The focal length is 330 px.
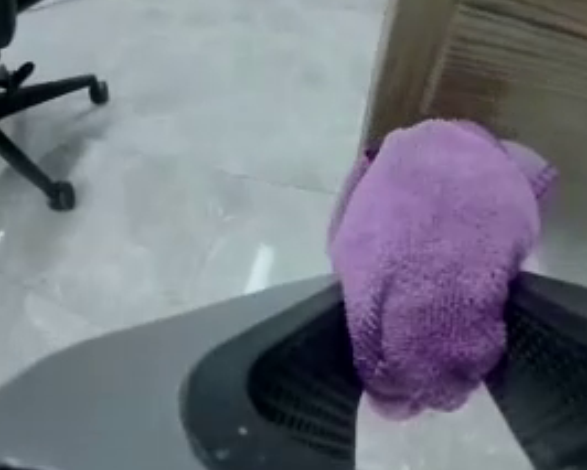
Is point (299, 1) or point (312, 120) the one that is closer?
point (312, 120)

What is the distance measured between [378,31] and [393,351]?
5.207 ft

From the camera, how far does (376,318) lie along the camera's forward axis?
83 mm

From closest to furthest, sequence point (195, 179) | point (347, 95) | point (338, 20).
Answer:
point (195, 179), point (347, 95), point (338, 20)

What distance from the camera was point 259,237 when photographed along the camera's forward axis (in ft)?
2.450

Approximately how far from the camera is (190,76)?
3.494ft

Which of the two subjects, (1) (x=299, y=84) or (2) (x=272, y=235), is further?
(1) (x=299, y=84)

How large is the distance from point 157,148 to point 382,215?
90.7 centimetres

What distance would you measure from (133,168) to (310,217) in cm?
45.1

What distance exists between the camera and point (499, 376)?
0.092 m

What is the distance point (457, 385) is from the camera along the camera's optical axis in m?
0.092

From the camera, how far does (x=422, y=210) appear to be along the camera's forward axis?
75mm

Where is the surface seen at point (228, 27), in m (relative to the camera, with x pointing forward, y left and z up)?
(1.269, 0.326, 0.831)

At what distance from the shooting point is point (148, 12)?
1.338 metres

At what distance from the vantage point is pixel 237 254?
2.378 ft

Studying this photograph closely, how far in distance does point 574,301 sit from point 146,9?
1.805m

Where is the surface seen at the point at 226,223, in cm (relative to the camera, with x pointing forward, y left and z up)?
(76.6, 14.4, 2.1)

